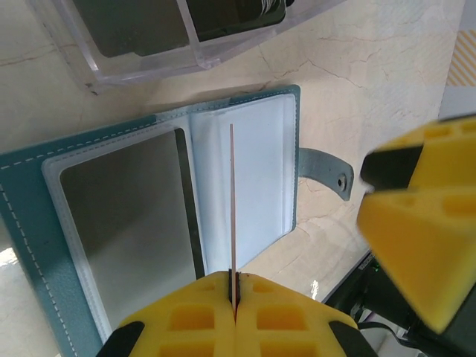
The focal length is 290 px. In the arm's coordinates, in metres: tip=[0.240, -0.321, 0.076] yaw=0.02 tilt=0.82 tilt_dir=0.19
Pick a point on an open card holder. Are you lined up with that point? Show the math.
Open card holder: pixel (30, 216)
Where the gripper would land if lowered vertically: (151, 236)
Error right in the picture: about -0.041 m
Error up in the picture: about 0.025 m
Picture right, in the arm's axes = (cos(yaw), sin(yaw)) = (cos(0.02), sin(0.02)) = (1.000, 0.020)
Picture up, in the arm's axes = (-sin(yaw), cos(yaw)) = (-0.020, 1.000)
Move = error right * picture right + error up * picture up = -0.041 * (1.000, 0.020) + 0.025 * (-0.020, 1.000) = (-0.042, 0.024) m
Goal = tip + move = (0.240, -0.321) + (-0.042, 0.024) = (0.198, -0.297) m
Distance to move = sqrt((-0.042)^2 + 0.024^2) = 0.048 m
Lined up (within 0.02 m)? 0.048 >= 0.02, so no
